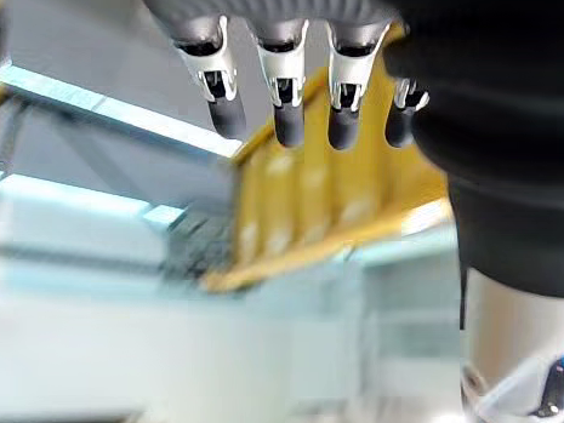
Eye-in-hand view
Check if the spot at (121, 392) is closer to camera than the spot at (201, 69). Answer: No.
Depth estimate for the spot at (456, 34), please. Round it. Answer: 6 cm.
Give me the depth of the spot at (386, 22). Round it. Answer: 8 cm.
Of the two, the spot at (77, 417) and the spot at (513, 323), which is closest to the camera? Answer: The spot at (513, 323).
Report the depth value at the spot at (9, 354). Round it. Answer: 211 cm.
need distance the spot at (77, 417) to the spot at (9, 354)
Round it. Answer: 51 cm.
